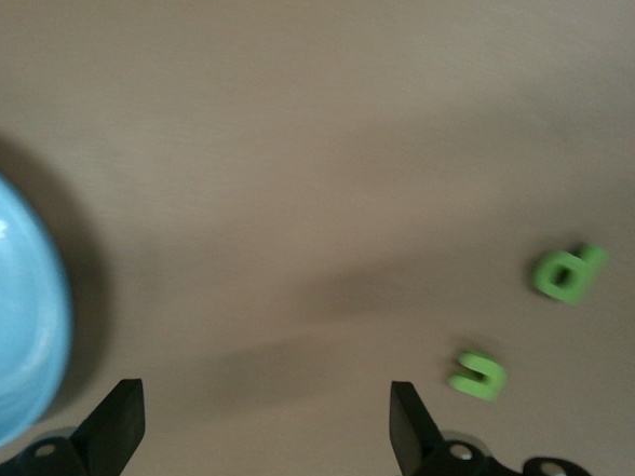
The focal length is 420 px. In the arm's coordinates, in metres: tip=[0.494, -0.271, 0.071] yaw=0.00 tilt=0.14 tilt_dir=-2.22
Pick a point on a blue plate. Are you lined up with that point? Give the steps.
Blue plate: at (7, 298)
Spot straight below the gripper: (286, 327)
Offset right in the image ≈ -0.163 m
Offset up in the image ≈ 0.019 m
Image right, in the arm's axes = (cos(yaw), sin(yaw)) = (cos(0.00), sin(0.00)) = (1.000, 0.000)
Image up, in the arm's axes = (-sin(yaw), cos(yaw)) = (0.000, 1.000)
Move = offset right × image right + offset up × image up = -0.163 × (1.000, 0.000) + 0.019 × (0.000, 1.000) = (-0.163, 0.019) m
New position = tip + move = (0.494, -0.271) + (-0.163, 0.019) = (0.331, -0.252) m
Distance to move = √((-0.163)² + 0.019²) = 0.164 m
Lined up (within 0.02 m)? 0.164 ≥ 0.02, so no
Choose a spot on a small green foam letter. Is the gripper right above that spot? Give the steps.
Small green foam letter: at (564, 274)
Spot straight below the gripper: (286, 327)
Offset right in the image ≈ 0.149 m
Offset up in the image ≈ 0.032 m
Image right, in the arm's axes = (cos(yaw), sin(yaw)) = (cos(0.00), sin(0.00)) = (1.000, 0.000)
Image up, in the arm's axes = (-sin(yaw), cos(yaw)) = (0.000, 1.000)
Move = offset right × image right + offset up × image up = 0.149 × (1.000, 0.000) + 0.032 × (0.000, 1.000) = (0.149, 0.032) m
New position = tip + move = (0.494, -0.271) + (0.149, 0.032) = (0.643, -0.239) m
Distance to move = √(0.149² + 0.032²) = 0.152 m
Lined up (within 0.02 m)? 0.152 ≥ 0.02, so no
